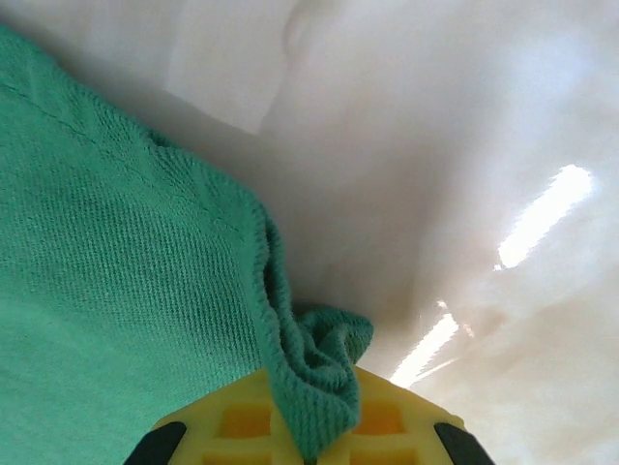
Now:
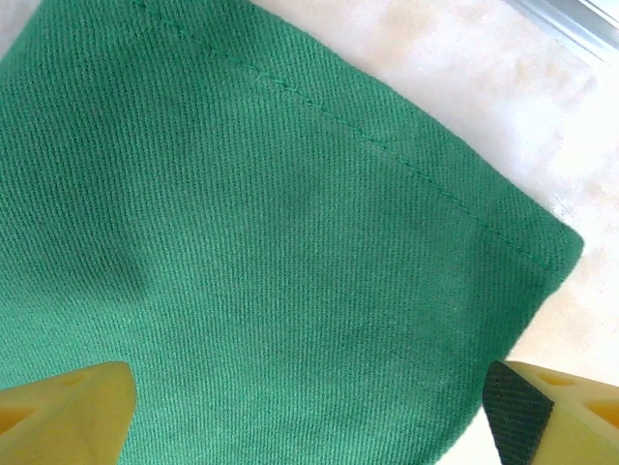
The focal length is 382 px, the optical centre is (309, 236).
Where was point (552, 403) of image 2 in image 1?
on the gripper
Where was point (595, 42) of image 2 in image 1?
out of view
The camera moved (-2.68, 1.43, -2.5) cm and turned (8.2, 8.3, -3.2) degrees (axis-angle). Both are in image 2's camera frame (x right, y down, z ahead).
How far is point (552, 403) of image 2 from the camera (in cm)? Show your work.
In image 1: it moves with the camera, so can't triangulate
Depth by eye ≈ 7.0 cm
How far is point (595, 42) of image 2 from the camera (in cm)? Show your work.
In image 1: out of view, so can't triangulate
Depth by eye ≈ 9.6 cm
